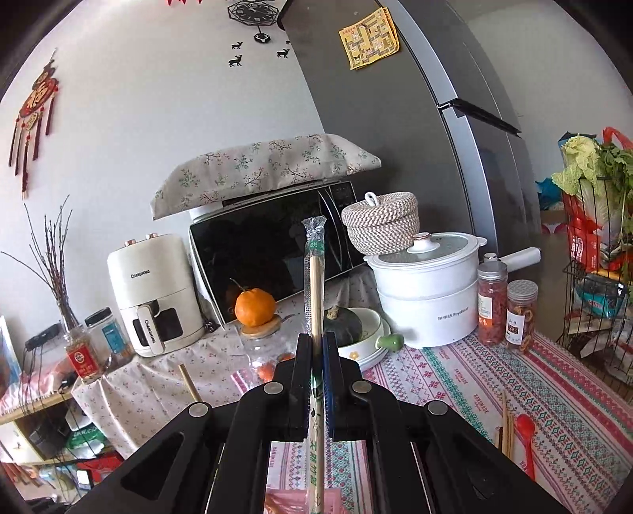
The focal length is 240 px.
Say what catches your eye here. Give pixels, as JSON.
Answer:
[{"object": "red spoon", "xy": [526, 435]}]

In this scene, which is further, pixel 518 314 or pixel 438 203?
pixel 438 203

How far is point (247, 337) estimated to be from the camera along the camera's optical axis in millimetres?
437

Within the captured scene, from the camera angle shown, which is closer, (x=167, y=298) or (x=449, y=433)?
(x=449, y=433)

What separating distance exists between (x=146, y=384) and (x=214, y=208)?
471 mm

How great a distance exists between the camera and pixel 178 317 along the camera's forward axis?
52.1cm

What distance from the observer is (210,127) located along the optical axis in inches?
28.38

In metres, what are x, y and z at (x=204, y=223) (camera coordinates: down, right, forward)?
(-0.118, -0.246, 0.477)

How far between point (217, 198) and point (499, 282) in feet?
1.804

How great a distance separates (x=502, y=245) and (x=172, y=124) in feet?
3.777

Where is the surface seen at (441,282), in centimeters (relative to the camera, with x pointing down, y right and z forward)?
(0.7, 20.0, 36.1)

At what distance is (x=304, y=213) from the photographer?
0.593m

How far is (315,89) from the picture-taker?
815 millimetres

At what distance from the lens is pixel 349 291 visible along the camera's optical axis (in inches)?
28.04

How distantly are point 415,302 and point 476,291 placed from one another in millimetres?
121

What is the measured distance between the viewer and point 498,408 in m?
0.232

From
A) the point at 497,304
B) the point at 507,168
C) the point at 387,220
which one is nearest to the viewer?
the point at 497,304

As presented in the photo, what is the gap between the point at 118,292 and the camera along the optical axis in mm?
461
